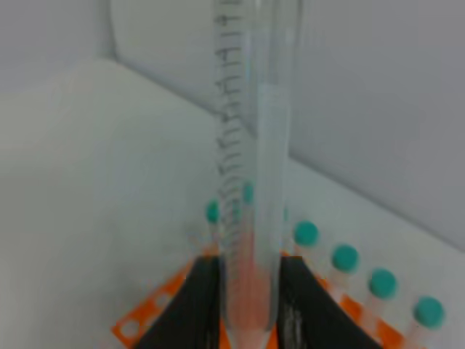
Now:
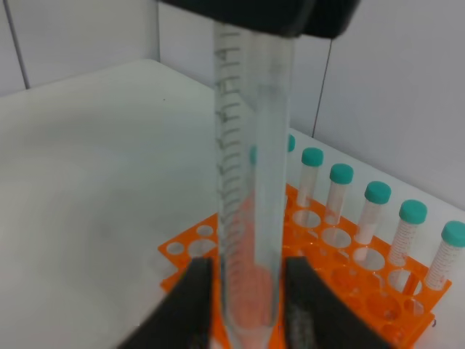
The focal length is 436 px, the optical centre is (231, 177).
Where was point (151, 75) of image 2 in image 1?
[109, 82]
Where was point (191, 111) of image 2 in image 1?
[153, 126]
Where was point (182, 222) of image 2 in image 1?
[141, 270]
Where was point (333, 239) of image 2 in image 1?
hidden
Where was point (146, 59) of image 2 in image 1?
[104, 60]
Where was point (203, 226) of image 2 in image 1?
[159, 292]
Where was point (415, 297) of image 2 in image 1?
on the gripper
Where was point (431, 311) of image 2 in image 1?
on the gripper
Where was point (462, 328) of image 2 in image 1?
on the gripper
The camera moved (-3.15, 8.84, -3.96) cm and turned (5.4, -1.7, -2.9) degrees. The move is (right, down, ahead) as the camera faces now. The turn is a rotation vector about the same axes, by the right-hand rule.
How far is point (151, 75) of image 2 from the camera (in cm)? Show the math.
Same point in image 1: (109, 82)
Lens distortion: small
With the camera's turn undone = (109, 82) rotated by (-5.4, 1.7, 2.9) degrees = (129, 119)
Parallax in y = 119 − 75 = 44 px
Pixels from centre = 119 − 177 = -58 px
Depth = (focal length × move down − pixels from centre × move ahead) ÷ parallax = (436 × 8.84 − (-58) × (-3.96)) ÷ 44 = (3854.24 − 229.68) ÷ 44 = 3624.56 ÷ 44 = 82.4 cm
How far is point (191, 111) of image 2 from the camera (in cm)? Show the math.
Same point in image 1: (153, 126)
Lens distortion: small
With the camera's turn undone = (153, 126) rotated by (-5.4, 1.7, 2.9) degrees = (168, 164)
Parallax in y = 164 − 111 = 53 px
Pixels from centre = 164 − 177 = -13 px
Depth = (focal length × move down − pixels from centre × move ahead) ÷ parallax = (436 × 8.84 − (-13) × (-3.96)) ÷ 53 = (3854.24 − 51.48) ÷ 53 = 3802.76 ÷ 53 = 71.8 cm
